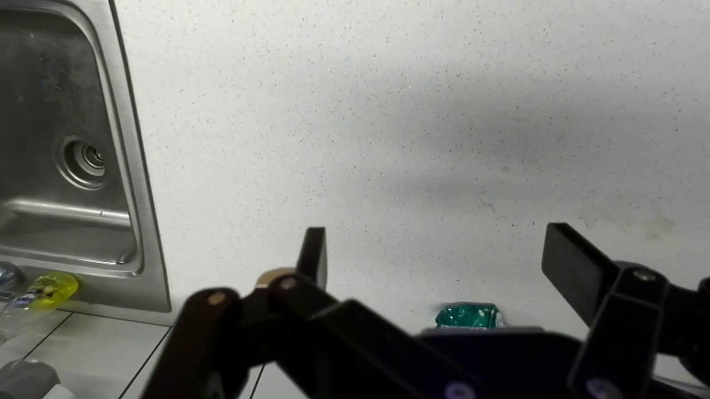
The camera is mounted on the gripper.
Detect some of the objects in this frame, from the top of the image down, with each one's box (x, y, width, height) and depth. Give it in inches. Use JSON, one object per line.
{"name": "stainless steel sink", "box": [0, 0, 170, 311], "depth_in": 32.4}
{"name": "clear bottle yellow liquid", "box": [0, 272, 79, 72], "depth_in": 28.4}
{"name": "green foil packet", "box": [435, 303, 71, 26], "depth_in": 25.9}

